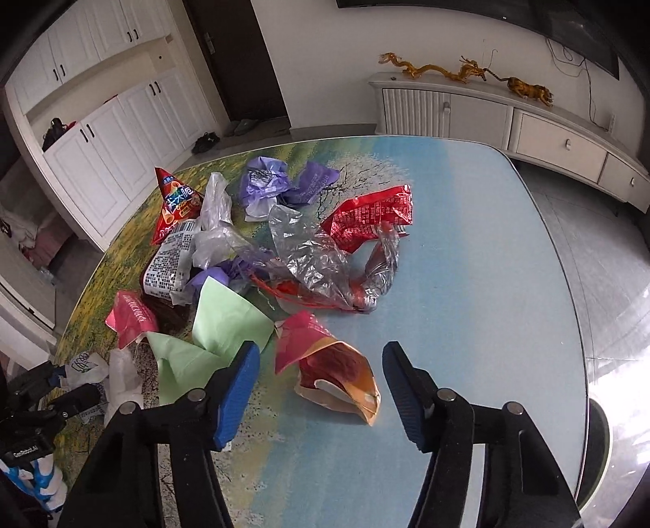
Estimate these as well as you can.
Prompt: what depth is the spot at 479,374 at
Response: 0.109 m

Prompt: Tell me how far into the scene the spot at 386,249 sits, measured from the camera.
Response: 0.141 m

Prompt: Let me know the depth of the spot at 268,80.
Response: 1.547 m

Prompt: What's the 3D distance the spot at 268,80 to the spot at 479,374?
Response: 2.325 m

